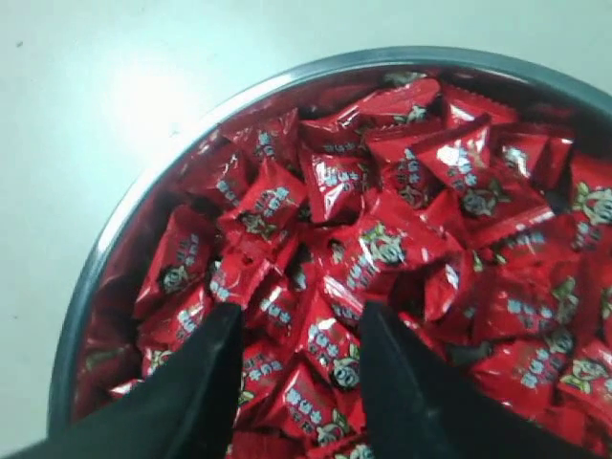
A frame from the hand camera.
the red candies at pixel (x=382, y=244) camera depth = 0.162 m
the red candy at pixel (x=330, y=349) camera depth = 0.163 m
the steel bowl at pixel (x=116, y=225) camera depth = 0.185 m
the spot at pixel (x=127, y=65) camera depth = 0.257 m
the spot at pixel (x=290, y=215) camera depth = 0.183 m
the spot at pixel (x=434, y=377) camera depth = 0.082 m
